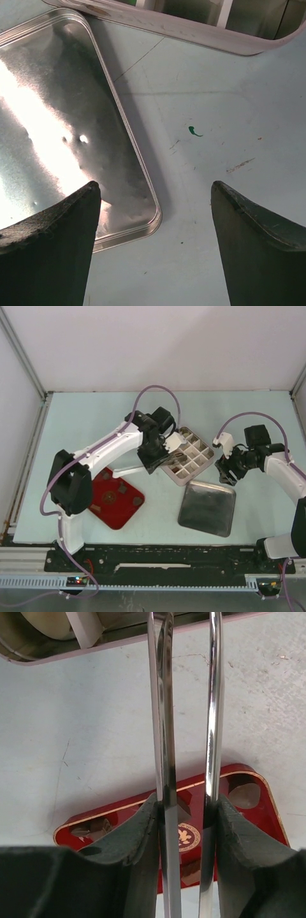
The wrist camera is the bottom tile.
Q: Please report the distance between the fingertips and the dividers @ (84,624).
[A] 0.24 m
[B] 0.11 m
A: [B] 0.11 m
